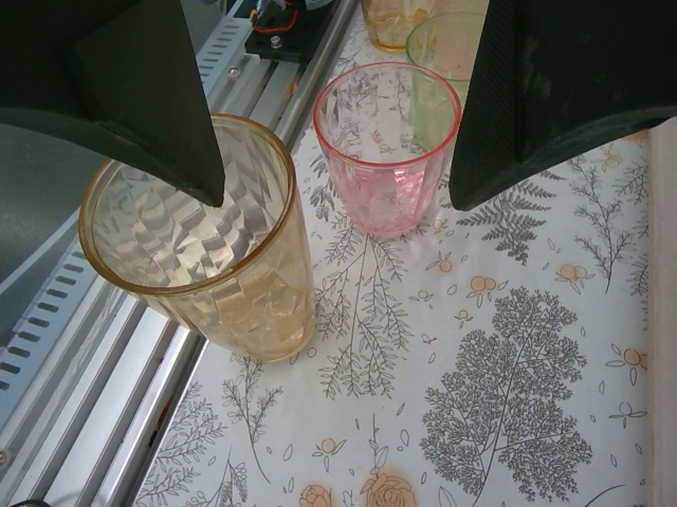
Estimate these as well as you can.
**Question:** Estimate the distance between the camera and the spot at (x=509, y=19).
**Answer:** It's roughly 100 mm from the lens.

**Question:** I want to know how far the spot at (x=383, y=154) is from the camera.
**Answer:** 326 mm or so.

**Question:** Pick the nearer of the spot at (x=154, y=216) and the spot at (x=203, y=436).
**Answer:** The spot at (x=154, y=216) is nearer.

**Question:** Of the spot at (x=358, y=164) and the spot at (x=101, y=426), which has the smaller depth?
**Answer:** The spot at (x=358, y=164) is closest.

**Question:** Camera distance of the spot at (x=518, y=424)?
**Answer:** I'd estimate 232 mm.

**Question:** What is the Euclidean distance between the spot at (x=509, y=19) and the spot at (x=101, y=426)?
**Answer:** About 295 mm apart.

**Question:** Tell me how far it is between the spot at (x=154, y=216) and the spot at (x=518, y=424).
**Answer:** Approximately 222 mm.

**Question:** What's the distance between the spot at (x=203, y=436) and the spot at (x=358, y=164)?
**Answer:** Just about 183 mm.

